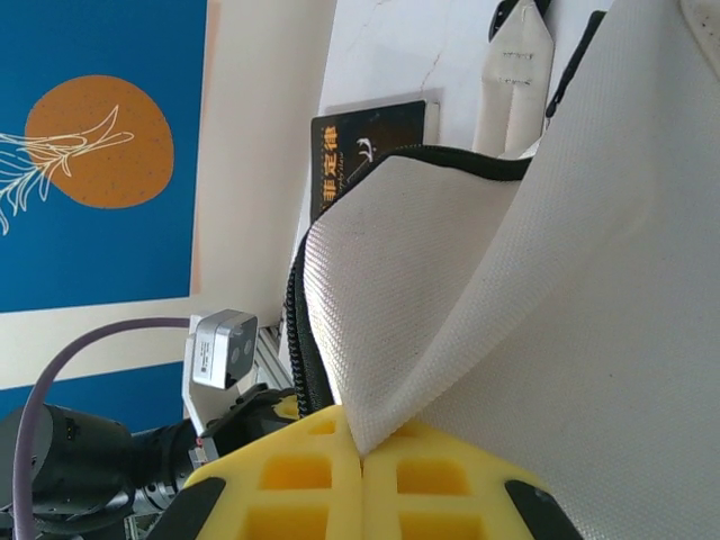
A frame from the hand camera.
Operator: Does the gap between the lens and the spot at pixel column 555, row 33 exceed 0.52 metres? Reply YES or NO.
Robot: NO.
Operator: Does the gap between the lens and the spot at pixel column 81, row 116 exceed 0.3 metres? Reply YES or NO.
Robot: YES.
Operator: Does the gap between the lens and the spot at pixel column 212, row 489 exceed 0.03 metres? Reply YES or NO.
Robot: YES.
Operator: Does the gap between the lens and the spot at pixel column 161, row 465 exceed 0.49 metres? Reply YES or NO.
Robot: NO.
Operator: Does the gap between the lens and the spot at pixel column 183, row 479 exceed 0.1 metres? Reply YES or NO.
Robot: YES.
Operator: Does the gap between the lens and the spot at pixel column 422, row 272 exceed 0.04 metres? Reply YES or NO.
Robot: YES.
